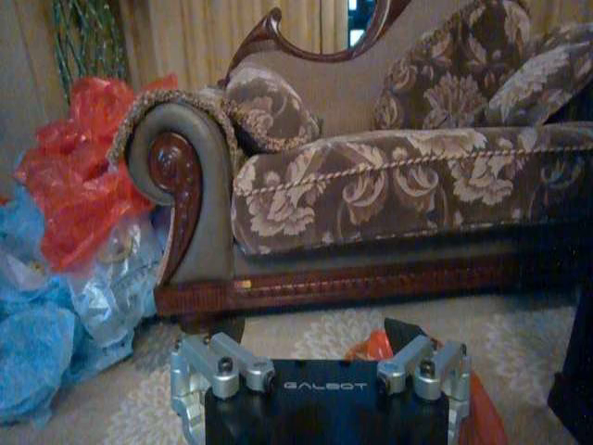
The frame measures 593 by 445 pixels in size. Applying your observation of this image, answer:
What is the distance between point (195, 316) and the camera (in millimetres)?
1058

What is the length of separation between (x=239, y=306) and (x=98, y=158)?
734 millimetres

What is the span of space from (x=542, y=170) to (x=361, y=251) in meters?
0.566

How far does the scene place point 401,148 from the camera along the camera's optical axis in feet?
2.981

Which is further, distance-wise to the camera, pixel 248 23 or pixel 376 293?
pixel 248 23

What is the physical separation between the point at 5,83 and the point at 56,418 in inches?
69.19

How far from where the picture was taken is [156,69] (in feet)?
7.292

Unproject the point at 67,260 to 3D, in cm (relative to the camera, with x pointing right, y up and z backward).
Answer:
(-75.7, -8.9, -96.6)

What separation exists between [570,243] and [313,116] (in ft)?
3.587

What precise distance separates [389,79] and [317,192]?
850 millimetres

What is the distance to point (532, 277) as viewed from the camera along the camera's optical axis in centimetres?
106.0

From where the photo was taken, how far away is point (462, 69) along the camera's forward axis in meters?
1.435

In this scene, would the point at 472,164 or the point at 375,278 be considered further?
the point at 375,278

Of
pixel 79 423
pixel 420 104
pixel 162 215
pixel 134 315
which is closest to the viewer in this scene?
pixel 79 423

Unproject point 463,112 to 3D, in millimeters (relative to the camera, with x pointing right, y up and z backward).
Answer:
(772, 399, -1426)

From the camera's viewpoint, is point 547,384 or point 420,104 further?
point 420,104

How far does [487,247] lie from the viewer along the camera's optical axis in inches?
40.84

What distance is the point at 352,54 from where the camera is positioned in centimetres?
170.6

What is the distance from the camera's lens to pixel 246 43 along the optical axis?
168.7 cm

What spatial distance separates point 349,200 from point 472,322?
57.1cm

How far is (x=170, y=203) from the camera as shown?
36.78 inches

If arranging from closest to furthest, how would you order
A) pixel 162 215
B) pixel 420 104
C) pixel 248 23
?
pixel 162 215 < pixel 420 104 < pixel 248 23

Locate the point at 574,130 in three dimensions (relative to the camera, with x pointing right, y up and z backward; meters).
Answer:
(0.864, 0.223, -0.950)
